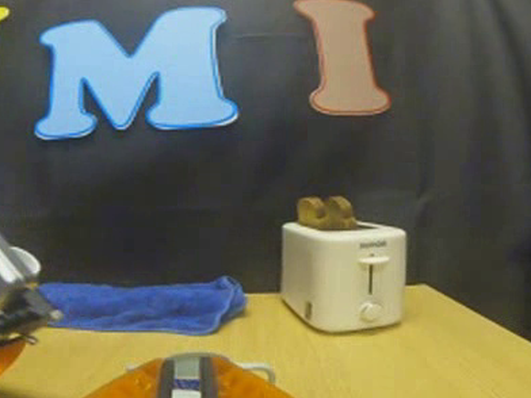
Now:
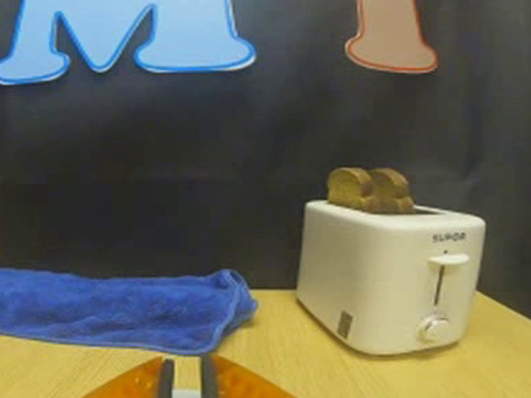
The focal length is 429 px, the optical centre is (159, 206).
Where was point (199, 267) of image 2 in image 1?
[205, 275]
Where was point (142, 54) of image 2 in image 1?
[152, 115]
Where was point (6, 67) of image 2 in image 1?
[45, 125]
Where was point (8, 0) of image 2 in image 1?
[40, 66]
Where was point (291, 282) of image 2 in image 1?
[277, 286]
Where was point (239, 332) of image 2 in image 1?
[234, 320]
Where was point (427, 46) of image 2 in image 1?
[380, 89]
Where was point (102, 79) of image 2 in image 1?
[122, 135]
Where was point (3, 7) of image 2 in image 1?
[37, 72]
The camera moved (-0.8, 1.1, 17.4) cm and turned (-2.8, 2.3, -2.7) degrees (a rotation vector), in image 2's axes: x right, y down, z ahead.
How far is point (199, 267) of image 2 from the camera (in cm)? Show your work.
Match in image 1: (205, 275)
Lens distortion: too large to triangulate
Estimated depth ≈ 58.2 cm
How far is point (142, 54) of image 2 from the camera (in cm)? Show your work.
Match in image 1: (152, 115)
Lens distortion: too large to triangulate
Estimated depth ≈ 53.8 cm
